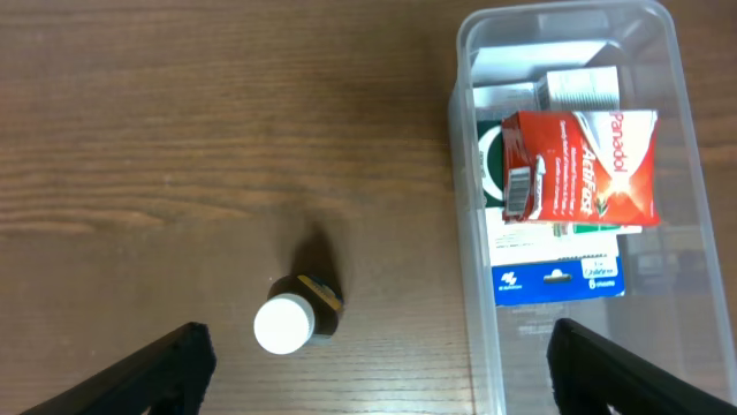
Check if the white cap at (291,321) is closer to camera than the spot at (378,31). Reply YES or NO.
YES.
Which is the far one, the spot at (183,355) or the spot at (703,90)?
I think the spot at (703,90).
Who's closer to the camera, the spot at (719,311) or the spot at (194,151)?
Should be the spot at (719,311).
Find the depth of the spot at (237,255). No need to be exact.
12 inches or so.
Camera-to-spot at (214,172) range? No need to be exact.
That's 13 inches.
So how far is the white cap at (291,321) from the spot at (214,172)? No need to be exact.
That's roughly 7 inches.
